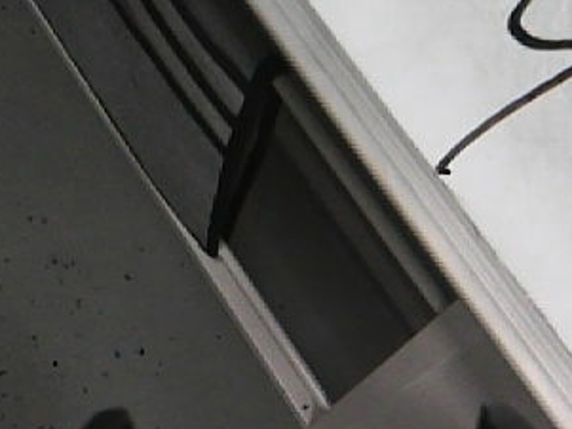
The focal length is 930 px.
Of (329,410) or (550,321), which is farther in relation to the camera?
(329,410)

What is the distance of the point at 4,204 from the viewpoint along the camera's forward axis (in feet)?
4.008

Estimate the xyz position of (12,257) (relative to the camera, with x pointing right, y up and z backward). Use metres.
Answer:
(-0.346, -0.054, -1.193)

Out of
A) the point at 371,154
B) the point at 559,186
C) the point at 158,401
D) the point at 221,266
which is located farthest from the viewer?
the point at 158,401

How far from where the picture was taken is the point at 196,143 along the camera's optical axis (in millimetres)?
604

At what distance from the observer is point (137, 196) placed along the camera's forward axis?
123.4 centimetres

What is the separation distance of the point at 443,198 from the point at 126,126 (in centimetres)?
45.2

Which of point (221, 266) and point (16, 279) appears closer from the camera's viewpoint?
point (221, 266)

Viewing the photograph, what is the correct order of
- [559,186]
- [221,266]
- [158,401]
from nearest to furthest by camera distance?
1. [559,186]
2. [221,266]
3. [158,401]

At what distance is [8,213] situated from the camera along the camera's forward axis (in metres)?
1.216

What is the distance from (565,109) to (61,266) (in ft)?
3.165

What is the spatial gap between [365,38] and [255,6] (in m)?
0.048

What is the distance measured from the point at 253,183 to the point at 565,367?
0.315 metres

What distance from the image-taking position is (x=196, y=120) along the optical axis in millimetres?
585

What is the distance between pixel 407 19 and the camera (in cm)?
33.5

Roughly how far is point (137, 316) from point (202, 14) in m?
0.710

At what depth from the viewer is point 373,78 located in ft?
1.133

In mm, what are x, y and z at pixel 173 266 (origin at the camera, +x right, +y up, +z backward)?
(-144, -67, -1197)

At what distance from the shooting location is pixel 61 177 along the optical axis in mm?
1241

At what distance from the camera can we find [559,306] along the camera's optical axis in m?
0.317

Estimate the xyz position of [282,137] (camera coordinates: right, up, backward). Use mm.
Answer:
(-2, 43, -523)

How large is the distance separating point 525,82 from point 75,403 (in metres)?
0.911

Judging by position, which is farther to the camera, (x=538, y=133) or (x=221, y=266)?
(x=221, y=266)
